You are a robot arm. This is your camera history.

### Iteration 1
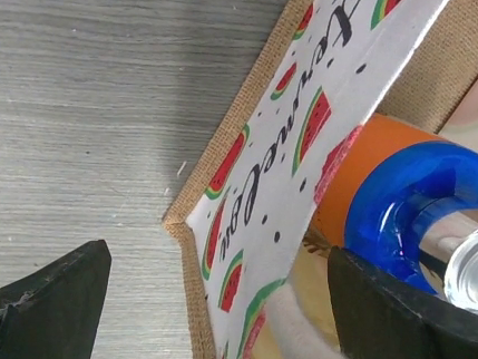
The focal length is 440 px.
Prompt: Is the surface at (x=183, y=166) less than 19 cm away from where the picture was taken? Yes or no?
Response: no

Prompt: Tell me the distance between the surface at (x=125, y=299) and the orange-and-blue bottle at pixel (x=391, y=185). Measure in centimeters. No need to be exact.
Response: 20 cm

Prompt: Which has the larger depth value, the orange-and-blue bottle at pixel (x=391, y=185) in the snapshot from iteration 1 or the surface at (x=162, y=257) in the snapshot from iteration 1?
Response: the surface at (x=162, y=257) in the snapshot from iteration 1


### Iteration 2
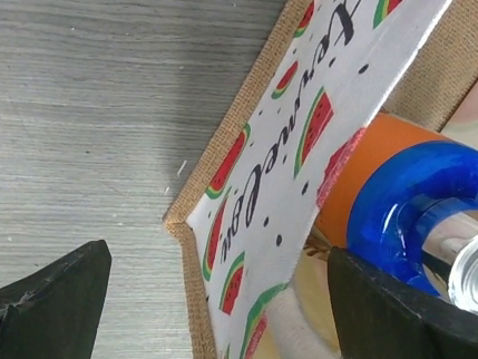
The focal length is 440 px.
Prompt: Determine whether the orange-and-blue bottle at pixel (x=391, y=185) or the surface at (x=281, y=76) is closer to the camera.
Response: the orange-and-blue bottle at pixel (x=391, y=185)

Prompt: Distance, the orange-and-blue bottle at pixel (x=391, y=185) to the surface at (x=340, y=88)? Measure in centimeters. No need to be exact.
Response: 3 cm

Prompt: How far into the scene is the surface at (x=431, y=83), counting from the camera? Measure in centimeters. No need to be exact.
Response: 27 cm

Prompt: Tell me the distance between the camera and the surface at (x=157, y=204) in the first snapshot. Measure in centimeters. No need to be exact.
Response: 27 cm

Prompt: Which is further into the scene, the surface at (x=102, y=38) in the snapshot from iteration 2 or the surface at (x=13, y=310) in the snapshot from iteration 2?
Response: the surface at (x=102, y=38) in the snapshot from iteration 2

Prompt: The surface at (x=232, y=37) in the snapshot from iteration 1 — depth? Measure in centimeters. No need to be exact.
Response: 24 cm

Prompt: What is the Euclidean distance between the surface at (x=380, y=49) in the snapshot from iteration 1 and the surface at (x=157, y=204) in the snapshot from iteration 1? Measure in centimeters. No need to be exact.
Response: 18 cm

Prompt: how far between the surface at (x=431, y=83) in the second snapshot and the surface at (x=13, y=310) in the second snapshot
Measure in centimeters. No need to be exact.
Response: 26 cm

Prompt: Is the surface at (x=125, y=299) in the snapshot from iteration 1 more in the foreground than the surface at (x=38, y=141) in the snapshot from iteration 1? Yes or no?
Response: no

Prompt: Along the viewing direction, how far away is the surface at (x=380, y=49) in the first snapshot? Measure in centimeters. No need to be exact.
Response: 12 cm

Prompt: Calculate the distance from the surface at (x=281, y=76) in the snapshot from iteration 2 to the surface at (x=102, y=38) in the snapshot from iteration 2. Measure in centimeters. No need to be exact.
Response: 9 cm

